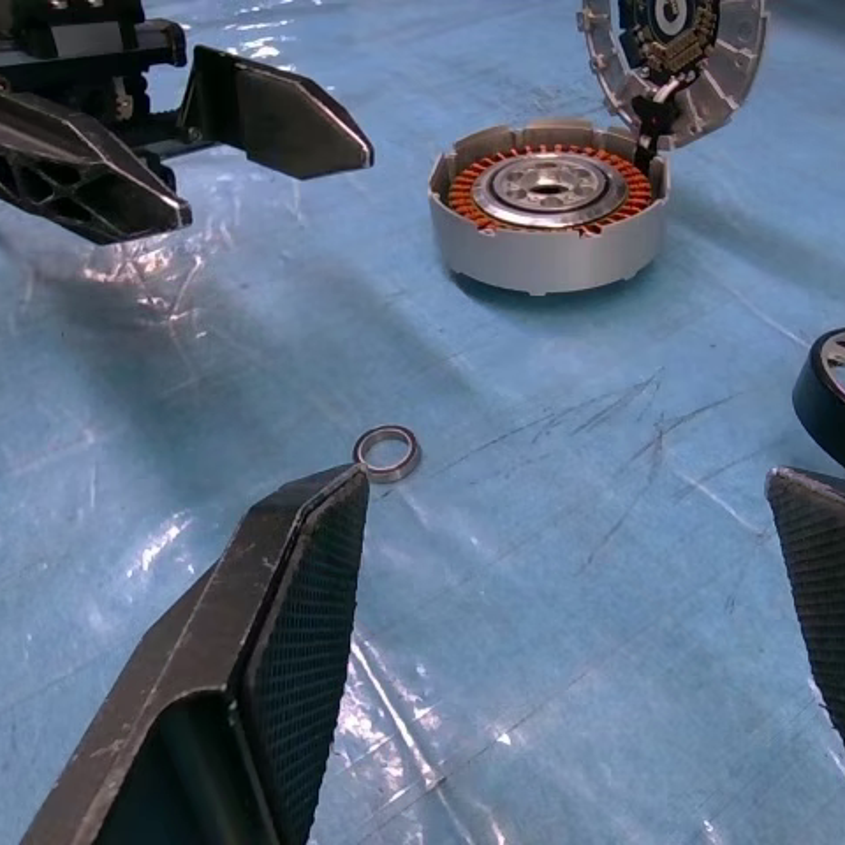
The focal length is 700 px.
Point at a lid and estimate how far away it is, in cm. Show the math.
Pixel: (692, 51)
Opposite edges: (595, 73), (756, 73)
Size in pixels = 756 - 595 = 161 px
Physical size ~ 6.3 cm
Distance from the camera = focal length * physical size / size in pixels = 700 * 6.3 / 161 = 27.4 cm
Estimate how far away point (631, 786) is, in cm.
14.3
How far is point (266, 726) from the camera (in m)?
0.064
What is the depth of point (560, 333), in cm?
25.2
